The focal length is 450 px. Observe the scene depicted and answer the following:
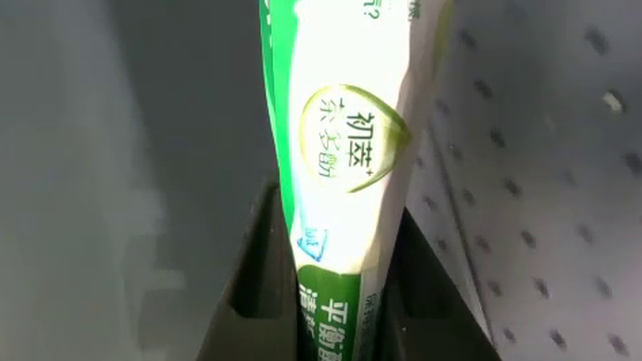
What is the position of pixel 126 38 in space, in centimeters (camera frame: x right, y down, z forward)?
(-10.5, -7.7, 23.8)

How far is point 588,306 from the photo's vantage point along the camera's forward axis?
0.210 m

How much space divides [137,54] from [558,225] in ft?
0.755

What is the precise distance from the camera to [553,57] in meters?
0.200

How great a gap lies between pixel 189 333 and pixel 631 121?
21.8 cm

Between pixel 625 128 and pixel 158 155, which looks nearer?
pixel 625 128

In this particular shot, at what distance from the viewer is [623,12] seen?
0.582 ft

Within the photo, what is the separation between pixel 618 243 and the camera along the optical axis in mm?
196

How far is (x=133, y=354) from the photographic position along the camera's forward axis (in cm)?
20.4

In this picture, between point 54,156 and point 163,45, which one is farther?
point 163,45

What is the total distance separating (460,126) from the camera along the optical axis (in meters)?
0.242

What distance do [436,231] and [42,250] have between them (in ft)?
0.681

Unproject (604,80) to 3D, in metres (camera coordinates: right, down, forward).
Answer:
(0.114, -0.040, 0.187)

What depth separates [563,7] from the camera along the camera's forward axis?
192 mm

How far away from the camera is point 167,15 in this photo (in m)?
0.255

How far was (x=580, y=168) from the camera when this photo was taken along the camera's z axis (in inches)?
7.91

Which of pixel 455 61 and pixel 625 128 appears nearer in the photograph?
pixel 625 128

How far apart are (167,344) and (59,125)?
0.390 ft

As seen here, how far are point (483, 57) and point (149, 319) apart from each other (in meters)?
0.208

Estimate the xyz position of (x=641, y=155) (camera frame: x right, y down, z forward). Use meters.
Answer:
(0.126, -0.010, 0.183)

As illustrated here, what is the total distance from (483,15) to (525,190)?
0.087 metres
